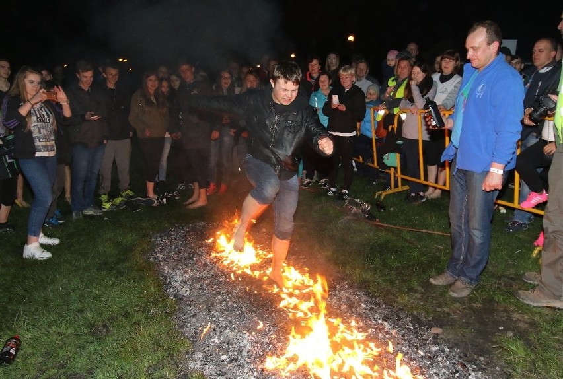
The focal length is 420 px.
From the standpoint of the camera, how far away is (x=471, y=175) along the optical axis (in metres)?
4.26

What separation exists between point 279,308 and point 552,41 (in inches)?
219

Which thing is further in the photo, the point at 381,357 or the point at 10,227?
the point at 10,227

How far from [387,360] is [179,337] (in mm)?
1879

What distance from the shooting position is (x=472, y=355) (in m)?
3.63

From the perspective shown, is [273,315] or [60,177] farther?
[60,177]

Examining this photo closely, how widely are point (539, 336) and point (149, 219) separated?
5791mm

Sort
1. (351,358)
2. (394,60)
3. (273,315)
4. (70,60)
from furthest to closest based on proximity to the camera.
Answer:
1. (70,60)
2. (394,60)
3. (273,315)
4. (351,358)

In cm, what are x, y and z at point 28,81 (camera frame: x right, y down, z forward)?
(-328, -140, 542)

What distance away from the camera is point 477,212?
430 centimetres

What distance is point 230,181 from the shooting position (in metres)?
9.52

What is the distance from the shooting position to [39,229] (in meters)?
5.84

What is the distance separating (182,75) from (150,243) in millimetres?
3374

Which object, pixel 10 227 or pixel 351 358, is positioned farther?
pixel 10 227

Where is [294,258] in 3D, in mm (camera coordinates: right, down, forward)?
(171, 915, 5547)

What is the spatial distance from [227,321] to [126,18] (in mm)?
17307

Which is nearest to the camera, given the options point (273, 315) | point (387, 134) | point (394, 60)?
point (273, 315)

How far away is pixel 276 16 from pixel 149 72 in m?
9.66

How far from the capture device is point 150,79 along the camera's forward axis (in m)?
7.46

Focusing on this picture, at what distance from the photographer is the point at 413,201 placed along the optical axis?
25.6ft

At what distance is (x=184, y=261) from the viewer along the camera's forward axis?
5.49 metres

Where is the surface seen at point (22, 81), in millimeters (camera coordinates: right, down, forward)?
(-3352, -1400, 5426)

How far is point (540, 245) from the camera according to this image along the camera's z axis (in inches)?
219
